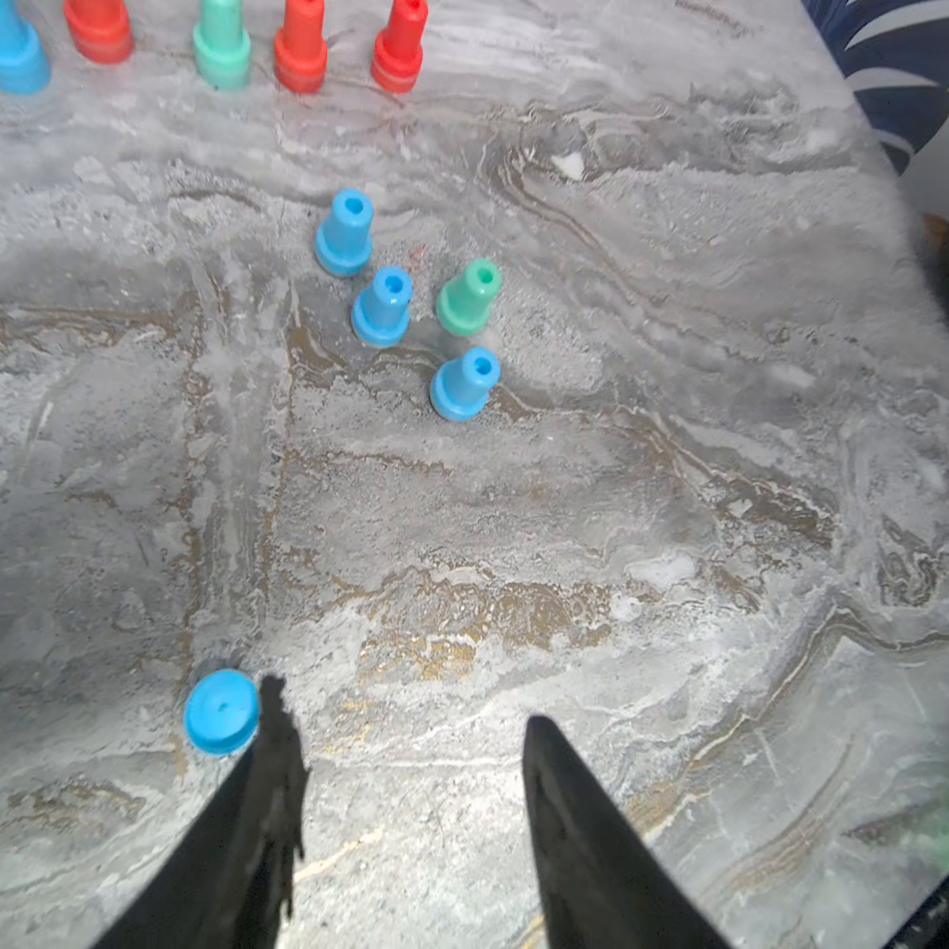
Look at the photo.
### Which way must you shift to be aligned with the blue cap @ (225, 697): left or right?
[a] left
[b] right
[a]

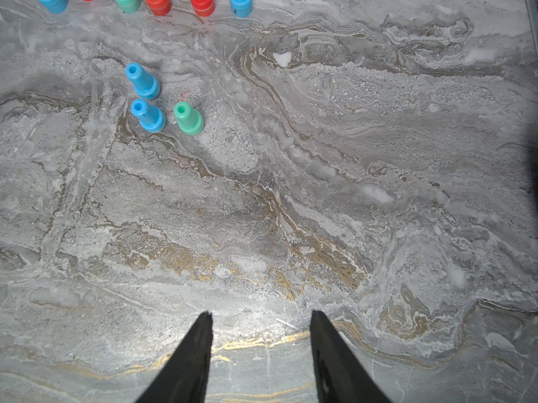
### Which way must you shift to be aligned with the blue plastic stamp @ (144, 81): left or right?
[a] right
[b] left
[b]

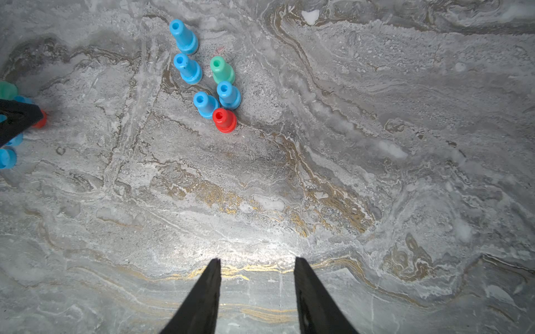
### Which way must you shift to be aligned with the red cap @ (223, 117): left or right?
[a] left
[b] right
[a]

